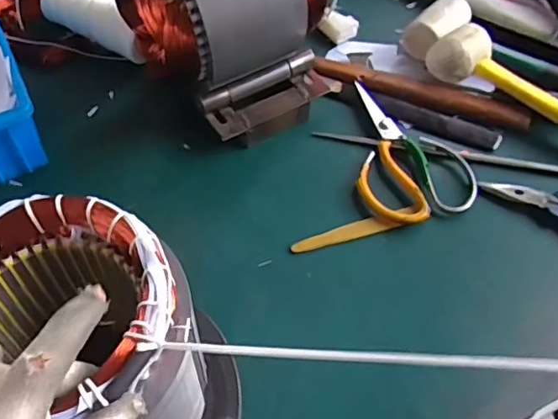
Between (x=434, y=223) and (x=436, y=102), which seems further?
(x=436, y=102)

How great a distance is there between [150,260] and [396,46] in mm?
504

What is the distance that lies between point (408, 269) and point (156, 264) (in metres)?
0.276

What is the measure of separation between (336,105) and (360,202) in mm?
135

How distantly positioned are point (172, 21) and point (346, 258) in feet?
0.850

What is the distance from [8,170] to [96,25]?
219mm

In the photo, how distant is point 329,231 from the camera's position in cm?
51.0

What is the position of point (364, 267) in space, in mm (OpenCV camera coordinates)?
(73, 51, 493)

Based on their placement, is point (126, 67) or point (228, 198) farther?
point (126, 67)

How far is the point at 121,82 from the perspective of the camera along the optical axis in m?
0.645

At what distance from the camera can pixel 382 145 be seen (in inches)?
22.33

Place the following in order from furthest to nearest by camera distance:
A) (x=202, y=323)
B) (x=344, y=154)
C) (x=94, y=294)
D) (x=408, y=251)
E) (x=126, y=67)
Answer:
(x=126, y=67) → (x=344, y=154) → (x=408, y=251) → (x=202, y=323) → (x=94, y=294)

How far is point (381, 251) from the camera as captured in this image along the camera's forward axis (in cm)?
50.5

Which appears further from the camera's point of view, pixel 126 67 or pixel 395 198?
pixel 126 67

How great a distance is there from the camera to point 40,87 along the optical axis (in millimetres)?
667

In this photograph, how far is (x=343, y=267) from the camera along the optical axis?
0.493m

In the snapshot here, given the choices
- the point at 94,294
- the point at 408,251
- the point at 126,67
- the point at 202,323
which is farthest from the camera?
the point at 126,67

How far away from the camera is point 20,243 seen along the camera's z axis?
32.1 centimetres

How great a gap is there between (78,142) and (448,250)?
398mm

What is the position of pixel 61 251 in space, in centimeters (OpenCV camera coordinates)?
(-13.6, 2.6, 32.9)

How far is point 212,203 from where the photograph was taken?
0.528m

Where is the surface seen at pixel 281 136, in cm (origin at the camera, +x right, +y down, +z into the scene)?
(0.1, -7.8, 59.0)

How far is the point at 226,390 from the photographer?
0.406 m
